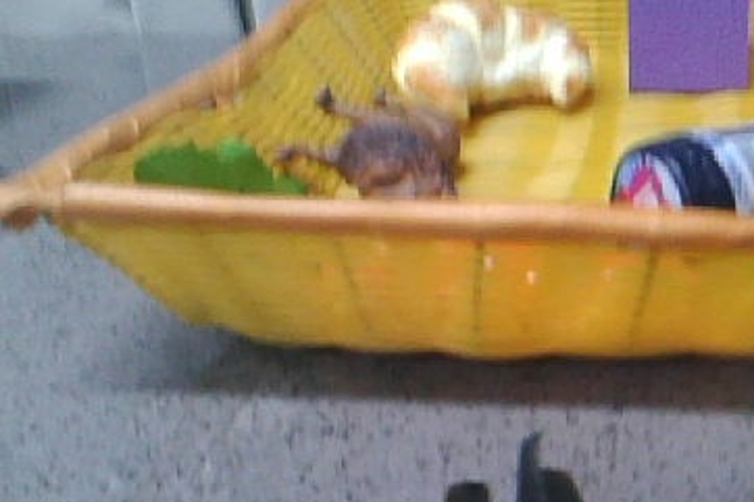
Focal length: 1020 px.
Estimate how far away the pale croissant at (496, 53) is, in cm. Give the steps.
True size ≈ 9.6 cm
Endpoints: (391, 66), (581, 43)
Size in the image = √((581 − 391)² + (66 − 43)²) = 191 px
Depth = focal length × true size / size in the image = 1020 × 9.6 / 191 = 51.3 cm
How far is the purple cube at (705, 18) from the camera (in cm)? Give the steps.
True size ≈ 5.8 cm
Endpoints: (630, 18), (750, 18)
Size in the image = 750 − 630 = 120 px
Depth = focal length × true size / size in the image = 1020 × 5.8 / 120 = 49.3 cm
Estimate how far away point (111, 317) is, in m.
0.361
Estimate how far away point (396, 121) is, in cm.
41.0
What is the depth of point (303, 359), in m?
0.326
